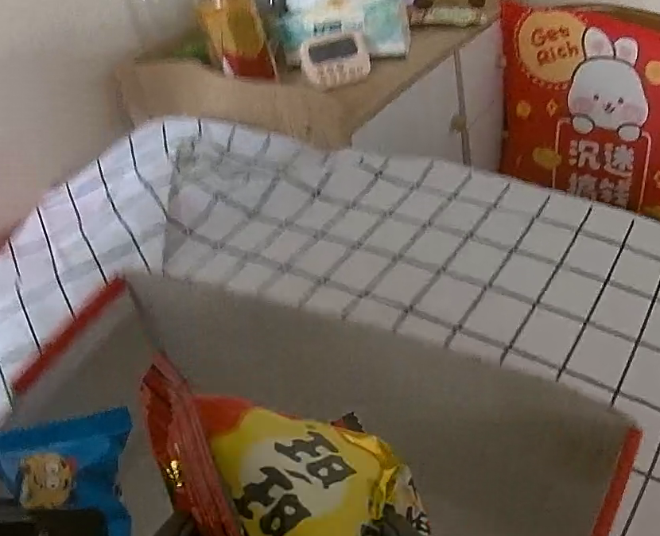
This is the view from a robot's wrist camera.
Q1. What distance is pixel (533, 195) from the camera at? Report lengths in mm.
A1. 484

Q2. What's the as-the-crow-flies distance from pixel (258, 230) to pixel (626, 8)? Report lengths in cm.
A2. 74.2

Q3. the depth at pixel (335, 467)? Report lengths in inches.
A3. 4.7

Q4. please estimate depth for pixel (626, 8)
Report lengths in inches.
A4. 32.0

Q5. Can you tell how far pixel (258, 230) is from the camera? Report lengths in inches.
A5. 20.2

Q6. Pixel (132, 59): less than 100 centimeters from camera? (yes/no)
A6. Yes.

